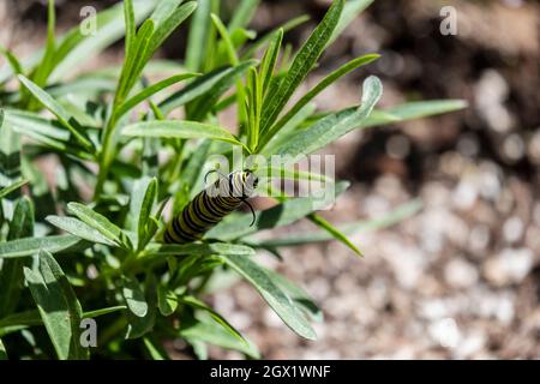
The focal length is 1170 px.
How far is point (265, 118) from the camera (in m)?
0.35
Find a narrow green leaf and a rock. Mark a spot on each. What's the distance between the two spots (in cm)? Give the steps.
Narrow green leaf: at (343, 228), depth ≈ 47.2 cm
Rock: at (509, 267), depth ≈ 53.9 cm
Gap in the image plane ≈ 8.3 cm
Depth gap = 53.9 - 47.2 = 6.7 cm
Total distance = √(gap in the image plane² + depth gap²) = √(8.3² + 6.7²) = 10.7 cm
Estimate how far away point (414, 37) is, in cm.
58.5
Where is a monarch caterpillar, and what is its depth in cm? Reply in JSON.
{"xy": [211, 207], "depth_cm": 35.3}
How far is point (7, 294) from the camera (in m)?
0.39
